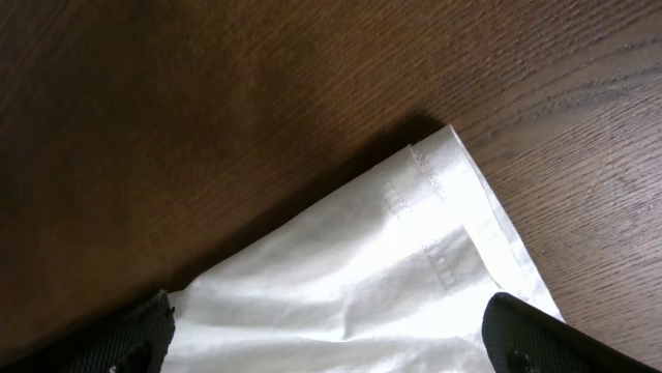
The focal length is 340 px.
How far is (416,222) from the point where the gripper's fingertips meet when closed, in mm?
67

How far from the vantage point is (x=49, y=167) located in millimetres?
205

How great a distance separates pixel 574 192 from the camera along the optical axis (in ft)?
0.468

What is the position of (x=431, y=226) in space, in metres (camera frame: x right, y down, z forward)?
(0.046, 0.018, 0.147)

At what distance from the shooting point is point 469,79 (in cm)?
13.8

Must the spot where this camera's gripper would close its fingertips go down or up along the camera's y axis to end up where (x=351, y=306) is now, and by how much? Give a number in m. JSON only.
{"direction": "down", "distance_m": 0.026}

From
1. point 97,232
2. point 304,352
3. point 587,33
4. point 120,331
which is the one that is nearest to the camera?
point 120,331

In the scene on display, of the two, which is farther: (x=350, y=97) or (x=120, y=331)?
(x=350, y=97)

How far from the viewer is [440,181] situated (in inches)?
5.50

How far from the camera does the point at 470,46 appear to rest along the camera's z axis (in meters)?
0.134

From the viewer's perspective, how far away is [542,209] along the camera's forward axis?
0.485 ft

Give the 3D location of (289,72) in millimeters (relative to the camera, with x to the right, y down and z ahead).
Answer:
(-18, -52, 154)

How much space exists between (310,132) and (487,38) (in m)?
0.083

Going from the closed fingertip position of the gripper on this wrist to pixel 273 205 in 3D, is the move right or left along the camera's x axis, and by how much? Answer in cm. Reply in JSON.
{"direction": "left", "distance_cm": 2.9}

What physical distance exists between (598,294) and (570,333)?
11.7cm

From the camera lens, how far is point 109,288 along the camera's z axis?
22.8cm

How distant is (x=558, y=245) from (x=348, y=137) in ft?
0.353

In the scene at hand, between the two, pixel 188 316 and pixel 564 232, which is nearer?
pixel 564 232

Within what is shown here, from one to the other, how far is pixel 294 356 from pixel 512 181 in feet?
0.484

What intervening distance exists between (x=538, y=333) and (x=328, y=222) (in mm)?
97

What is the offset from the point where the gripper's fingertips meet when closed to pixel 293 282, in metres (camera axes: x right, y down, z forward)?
(-0.017, 0.013, 0.071)

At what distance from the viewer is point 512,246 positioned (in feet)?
0.495

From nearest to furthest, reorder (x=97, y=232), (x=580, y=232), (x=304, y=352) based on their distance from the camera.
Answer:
(x=580, y=232) < (x=304, y=352) < (x=97, y=232)

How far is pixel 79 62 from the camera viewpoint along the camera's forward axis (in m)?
0.177

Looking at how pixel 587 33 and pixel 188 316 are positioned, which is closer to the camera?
pixel 587 33

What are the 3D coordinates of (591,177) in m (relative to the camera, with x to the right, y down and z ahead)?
(0.110, -0.003, 0.139)

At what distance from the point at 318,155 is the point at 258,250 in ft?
0.188
